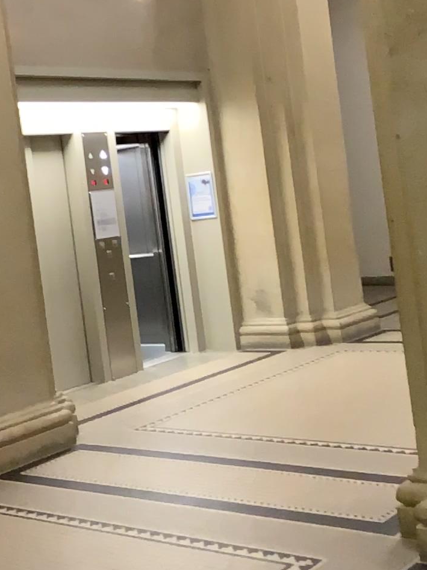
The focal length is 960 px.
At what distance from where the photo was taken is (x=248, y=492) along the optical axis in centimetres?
475

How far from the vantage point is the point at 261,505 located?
4.54 metres

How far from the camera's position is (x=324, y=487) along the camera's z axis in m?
4.71

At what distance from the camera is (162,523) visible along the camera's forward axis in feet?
14.7

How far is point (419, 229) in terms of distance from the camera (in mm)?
3727

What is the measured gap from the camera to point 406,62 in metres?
3.61
